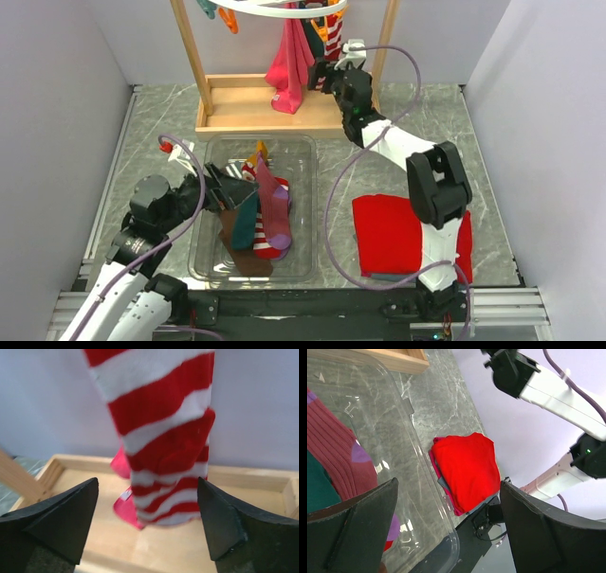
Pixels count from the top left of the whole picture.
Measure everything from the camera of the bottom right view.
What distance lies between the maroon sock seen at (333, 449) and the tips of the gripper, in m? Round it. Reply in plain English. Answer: My estimate: 0.22 m.
